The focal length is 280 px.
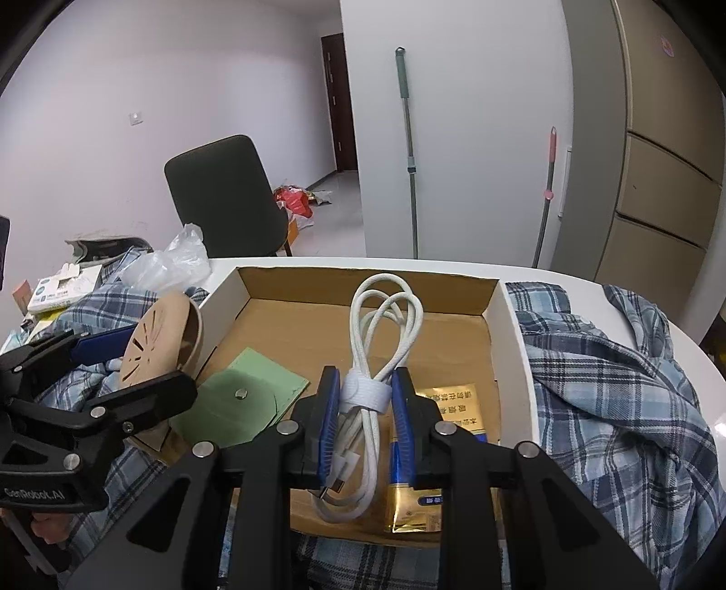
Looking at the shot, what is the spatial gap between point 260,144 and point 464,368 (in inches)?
106.73

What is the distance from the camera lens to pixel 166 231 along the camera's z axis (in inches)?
57.63

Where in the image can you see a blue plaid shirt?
(612, 386)

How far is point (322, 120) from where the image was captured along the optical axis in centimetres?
314.8

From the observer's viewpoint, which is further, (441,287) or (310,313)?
(310,313)

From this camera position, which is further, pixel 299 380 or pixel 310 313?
pixel 310 313

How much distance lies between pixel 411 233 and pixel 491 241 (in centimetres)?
38.1

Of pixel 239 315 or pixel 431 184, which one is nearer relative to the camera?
pixel 239 315

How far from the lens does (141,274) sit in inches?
10.54

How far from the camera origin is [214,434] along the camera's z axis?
15.4 centimetres

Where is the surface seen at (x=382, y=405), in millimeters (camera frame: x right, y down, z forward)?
(9, 43, 111)

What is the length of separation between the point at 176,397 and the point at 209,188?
0.94 meters

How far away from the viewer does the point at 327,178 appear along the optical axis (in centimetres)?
355.7

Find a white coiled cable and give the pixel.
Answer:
(381, 327)

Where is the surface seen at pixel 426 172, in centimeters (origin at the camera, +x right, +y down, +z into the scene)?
(27.7, -56.0, 108.2)

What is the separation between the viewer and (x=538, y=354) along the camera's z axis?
17.2cm

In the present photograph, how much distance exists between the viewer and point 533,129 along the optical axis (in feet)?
2.63

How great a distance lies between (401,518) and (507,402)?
9.5 cm

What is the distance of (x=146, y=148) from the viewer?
3.693 feet

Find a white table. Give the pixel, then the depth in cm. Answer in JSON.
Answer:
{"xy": [594, 304], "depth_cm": 23.2}
